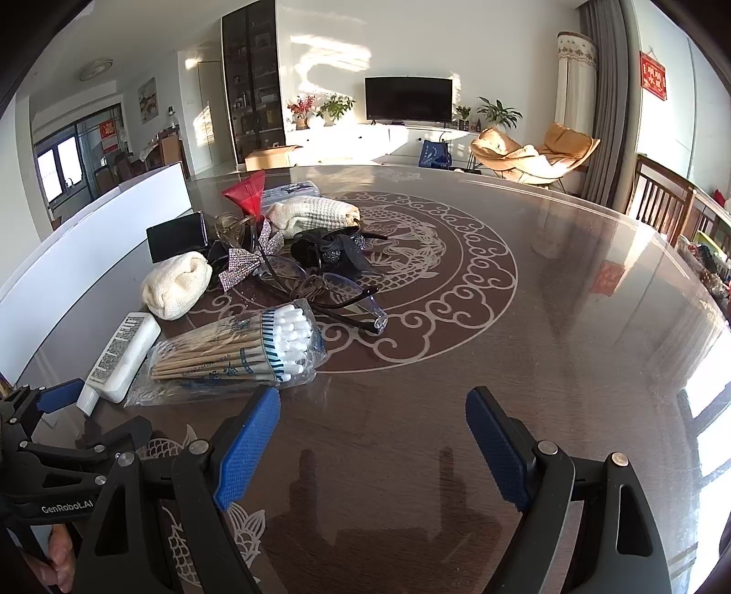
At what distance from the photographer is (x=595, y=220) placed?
0.372 meters

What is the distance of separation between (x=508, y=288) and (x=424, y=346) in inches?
4.16

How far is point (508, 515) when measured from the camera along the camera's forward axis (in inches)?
3.86

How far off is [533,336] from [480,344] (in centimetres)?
4.7

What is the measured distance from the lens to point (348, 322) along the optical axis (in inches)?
7.66

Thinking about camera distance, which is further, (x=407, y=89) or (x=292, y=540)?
(x=407, y=89)

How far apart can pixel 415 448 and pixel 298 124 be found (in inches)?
134.02

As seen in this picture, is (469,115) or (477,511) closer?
(477,511)

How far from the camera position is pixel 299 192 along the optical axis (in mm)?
334

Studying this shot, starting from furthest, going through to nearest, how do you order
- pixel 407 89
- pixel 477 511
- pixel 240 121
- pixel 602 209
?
1. pixel 240 121
2. pixel 407 89
3. pixel 602 209
4. pixel 477 511

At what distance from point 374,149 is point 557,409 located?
9.660ft

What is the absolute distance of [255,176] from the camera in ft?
0.721

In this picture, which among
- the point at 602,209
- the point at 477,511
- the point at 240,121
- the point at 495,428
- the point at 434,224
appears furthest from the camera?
the point at 240,121

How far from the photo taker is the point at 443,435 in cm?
13.6

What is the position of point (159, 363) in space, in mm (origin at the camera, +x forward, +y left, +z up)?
(158, 152, -36)

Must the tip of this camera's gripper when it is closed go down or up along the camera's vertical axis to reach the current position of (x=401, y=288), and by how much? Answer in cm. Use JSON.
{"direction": "up", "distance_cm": 5.7}

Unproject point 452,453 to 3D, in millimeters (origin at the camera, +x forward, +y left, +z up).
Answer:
(128, -42, -72)

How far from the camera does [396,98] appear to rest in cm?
221.7

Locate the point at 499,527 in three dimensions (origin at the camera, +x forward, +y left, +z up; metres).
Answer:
(0.094, -0.061, -0.102)

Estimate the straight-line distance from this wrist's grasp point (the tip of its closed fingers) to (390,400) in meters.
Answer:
0.030

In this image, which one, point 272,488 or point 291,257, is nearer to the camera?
point 272,488

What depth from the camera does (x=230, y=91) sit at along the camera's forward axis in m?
2.357

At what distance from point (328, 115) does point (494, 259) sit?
3093 millimetres

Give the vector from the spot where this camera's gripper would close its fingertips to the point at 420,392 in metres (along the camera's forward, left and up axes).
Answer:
(0.028, -0.028, -0.009)

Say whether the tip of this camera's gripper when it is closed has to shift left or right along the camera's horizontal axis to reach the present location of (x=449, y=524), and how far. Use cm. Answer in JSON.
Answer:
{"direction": "right", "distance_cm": 3.5}

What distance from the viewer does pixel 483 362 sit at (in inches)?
6.71

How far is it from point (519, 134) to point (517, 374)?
2.970 m
